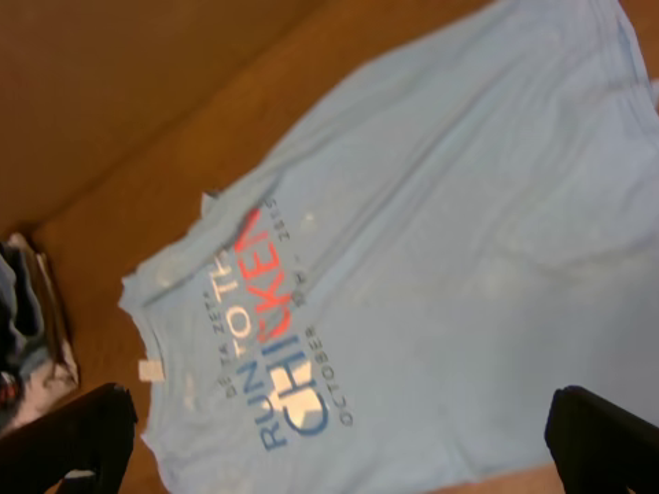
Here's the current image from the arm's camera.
Test item: indicate whether the fabric at (477, 249) is located left or right of the gripper. Answer: right
What forward advance puts the fingertips level with the fabric at (477, 249)? (Unit: meters) Leave out the unit. Answer: 0.349
